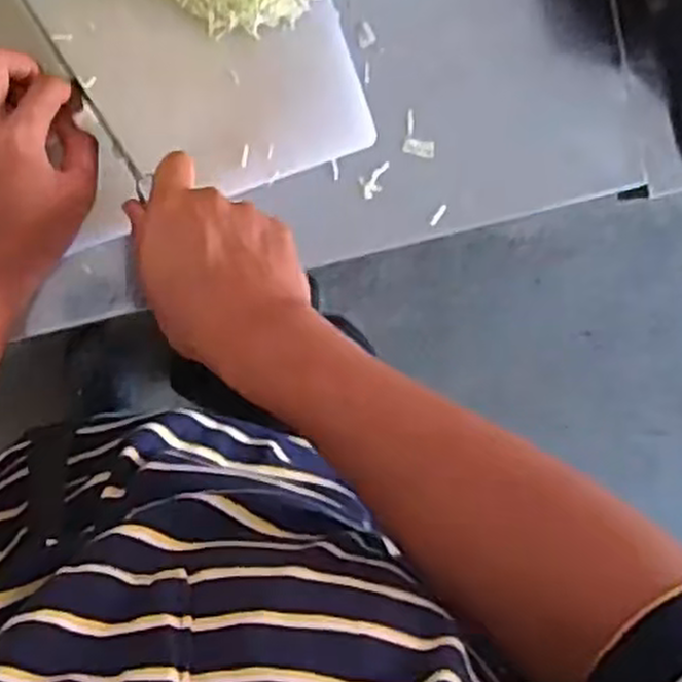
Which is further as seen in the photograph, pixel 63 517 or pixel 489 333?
pixel 489 333

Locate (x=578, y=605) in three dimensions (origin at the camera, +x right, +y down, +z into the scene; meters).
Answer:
(0.091, 0.108, 0.368)

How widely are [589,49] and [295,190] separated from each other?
0.764 ft

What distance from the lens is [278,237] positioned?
1.527 ft

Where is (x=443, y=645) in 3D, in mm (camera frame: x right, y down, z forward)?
(35, 114, 328)

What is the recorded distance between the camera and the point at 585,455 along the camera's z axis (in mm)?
1564

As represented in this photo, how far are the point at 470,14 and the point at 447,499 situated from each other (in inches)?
13.96

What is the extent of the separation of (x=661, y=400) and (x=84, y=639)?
1417 mm

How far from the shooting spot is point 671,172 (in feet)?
2.132

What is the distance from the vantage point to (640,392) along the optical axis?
155.6 centimetres

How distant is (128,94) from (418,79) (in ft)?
0.654

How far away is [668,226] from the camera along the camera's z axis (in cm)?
147.2

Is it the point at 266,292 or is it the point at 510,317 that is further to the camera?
the point at 510,317

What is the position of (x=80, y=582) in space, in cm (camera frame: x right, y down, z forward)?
(-11.0, 10.1, 33.0)

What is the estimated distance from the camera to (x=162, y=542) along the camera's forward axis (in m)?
0.369

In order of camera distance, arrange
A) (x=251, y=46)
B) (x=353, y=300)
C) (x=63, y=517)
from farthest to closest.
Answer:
(x=353, y=300), (x=251, y=46), (x=63, y=517)

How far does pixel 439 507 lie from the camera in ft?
1.325

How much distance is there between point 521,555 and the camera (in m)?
0.385

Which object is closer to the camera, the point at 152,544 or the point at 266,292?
the point at 152,544

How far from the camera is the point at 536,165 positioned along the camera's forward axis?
2.013 feet

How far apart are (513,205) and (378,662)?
38.3 centimetres

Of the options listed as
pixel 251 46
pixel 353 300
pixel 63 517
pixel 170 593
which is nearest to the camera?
pixel 170 593

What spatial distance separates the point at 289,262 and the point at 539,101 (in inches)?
9.97
